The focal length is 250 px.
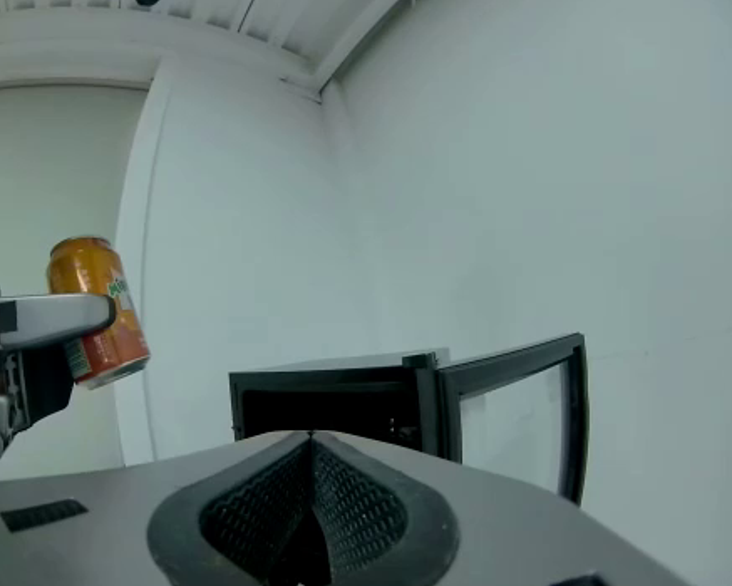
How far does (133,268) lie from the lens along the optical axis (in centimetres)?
61.4

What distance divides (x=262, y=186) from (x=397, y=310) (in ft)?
2.747

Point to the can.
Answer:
(84, 268)

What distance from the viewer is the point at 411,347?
111.4 cm

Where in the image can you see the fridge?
(344, 399)

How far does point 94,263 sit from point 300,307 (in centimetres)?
90.5

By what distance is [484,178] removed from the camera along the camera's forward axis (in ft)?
3.042

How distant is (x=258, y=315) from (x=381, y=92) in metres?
1.330

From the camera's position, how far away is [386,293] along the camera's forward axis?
3.980 ft

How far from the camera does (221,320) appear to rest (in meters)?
0.793

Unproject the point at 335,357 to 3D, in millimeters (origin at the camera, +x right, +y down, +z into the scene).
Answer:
(-128, 285, 1089)

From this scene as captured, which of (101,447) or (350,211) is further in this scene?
(350,211)

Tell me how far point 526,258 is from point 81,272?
106.2 centimetres

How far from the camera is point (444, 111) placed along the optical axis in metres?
1.003

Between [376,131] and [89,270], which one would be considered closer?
[89,270]

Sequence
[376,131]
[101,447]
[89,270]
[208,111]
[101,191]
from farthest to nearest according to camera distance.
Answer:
[376,131] > [208,111] > [101,191] > [101,447] > [89,270]

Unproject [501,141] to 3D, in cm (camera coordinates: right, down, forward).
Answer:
(52.9, -56.6, 86.8)

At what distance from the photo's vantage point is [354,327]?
1.204 meters

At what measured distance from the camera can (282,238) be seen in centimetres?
104.9
